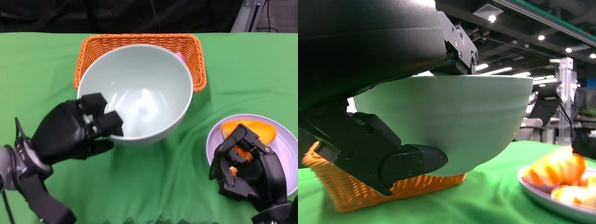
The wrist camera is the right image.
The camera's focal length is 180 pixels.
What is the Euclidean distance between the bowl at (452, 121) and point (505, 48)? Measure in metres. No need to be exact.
5.6 metres.
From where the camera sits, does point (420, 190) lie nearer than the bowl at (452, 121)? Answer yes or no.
No.
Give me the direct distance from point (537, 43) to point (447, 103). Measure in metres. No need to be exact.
5.6 metres.
